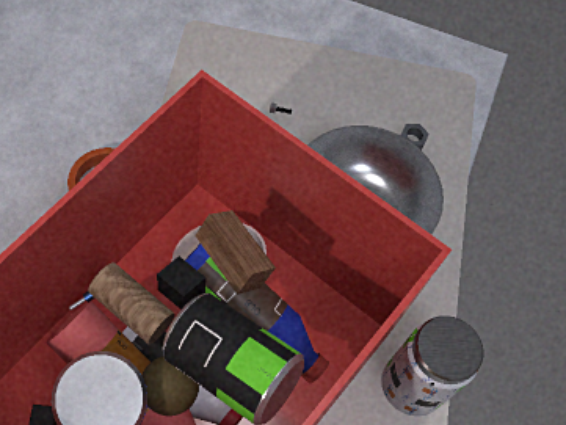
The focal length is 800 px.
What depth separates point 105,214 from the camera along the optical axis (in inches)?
31.73

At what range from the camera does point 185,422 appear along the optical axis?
781mm

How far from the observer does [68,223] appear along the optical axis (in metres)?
0.74

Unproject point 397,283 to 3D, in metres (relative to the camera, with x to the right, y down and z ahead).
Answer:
(0.117, 0.073, 0.834)

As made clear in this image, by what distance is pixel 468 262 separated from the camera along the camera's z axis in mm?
2005

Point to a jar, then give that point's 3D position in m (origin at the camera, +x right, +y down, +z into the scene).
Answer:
[431, 366], at (0.141, 0.147, 0.771)

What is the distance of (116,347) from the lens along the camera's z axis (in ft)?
2.50

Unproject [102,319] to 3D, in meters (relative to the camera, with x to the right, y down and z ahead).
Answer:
(-0.177, 0.105, 0.767)

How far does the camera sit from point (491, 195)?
2.10 metres

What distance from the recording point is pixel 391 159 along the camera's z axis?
3.308 ft

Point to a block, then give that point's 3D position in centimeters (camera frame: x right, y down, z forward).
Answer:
(234, 251), at (-4.6, 3.7, 74.6)

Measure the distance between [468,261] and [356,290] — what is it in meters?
1.16

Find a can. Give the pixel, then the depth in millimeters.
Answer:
(232, 358), 674 millimeters

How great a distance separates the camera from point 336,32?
3.701ft

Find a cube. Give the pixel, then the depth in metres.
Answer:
(43, 421), 0.805 metres
